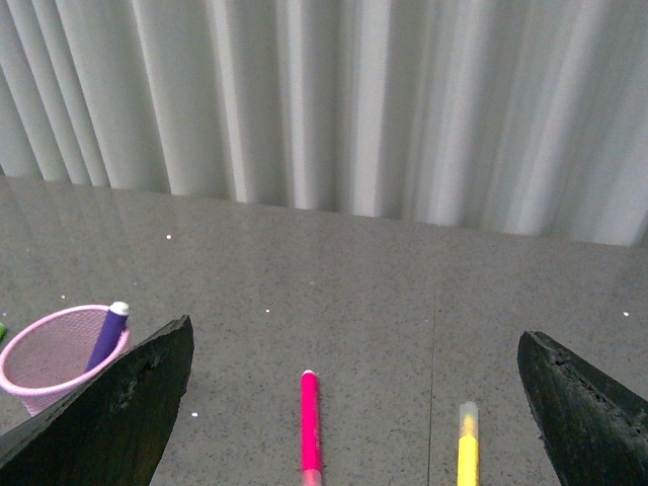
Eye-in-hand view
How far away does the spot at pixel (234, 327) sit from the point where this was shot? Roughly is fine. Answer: 45 centimetres
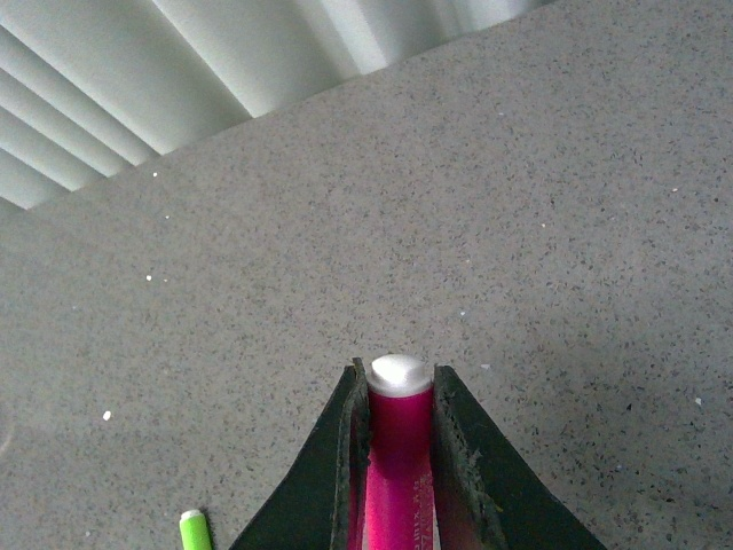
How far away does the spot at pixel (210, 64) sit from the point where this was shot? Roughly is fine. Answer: 43 centimetres
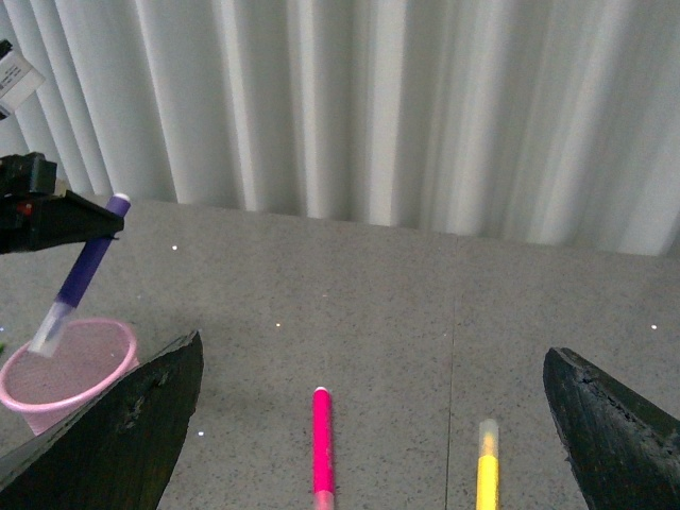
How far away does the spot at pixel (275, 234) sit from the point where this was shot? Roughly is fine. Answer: 67 centimetres
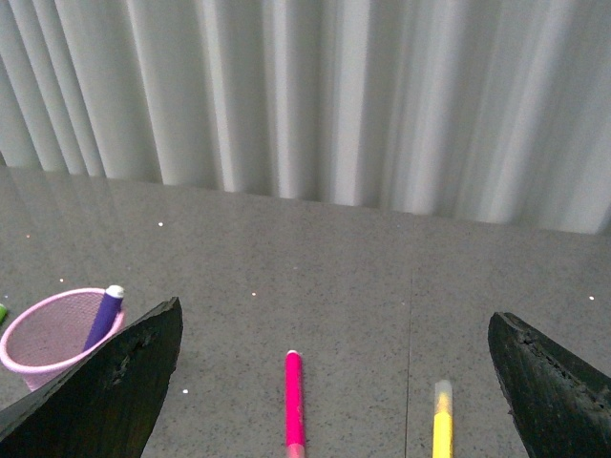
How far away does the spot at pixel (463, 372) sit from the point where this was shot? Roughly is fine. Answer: 38 centimetres
